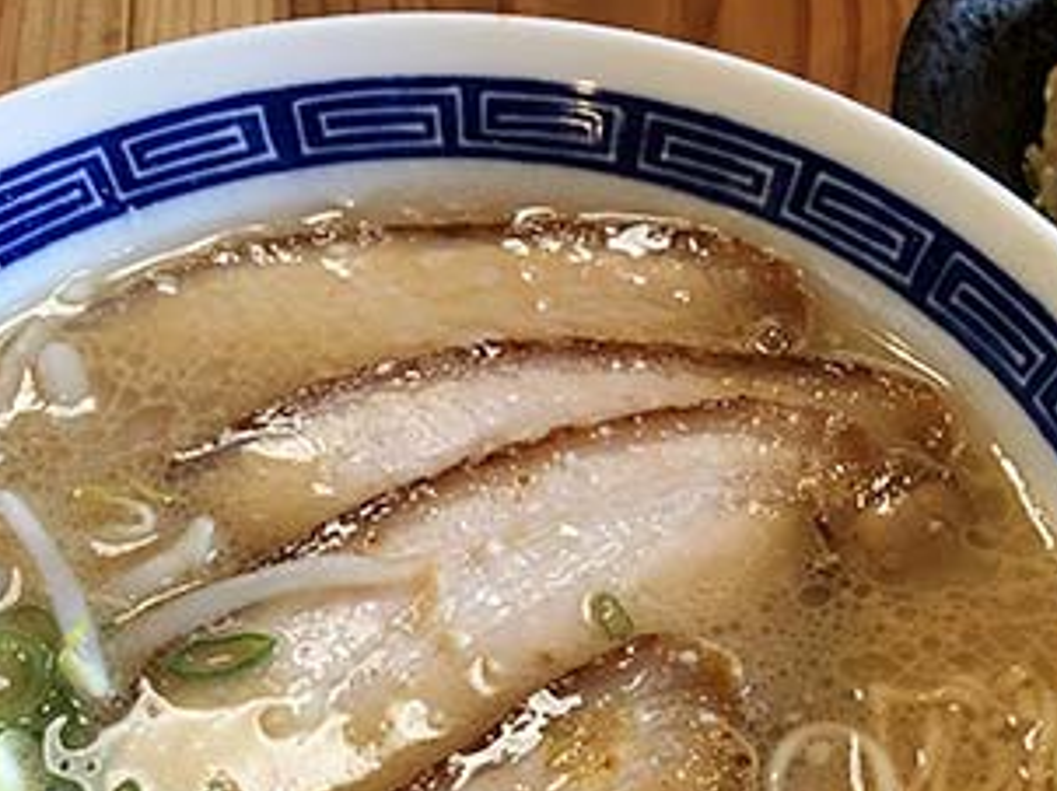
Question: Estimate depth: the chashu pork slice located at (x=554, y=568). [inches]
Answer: 13.4 inches

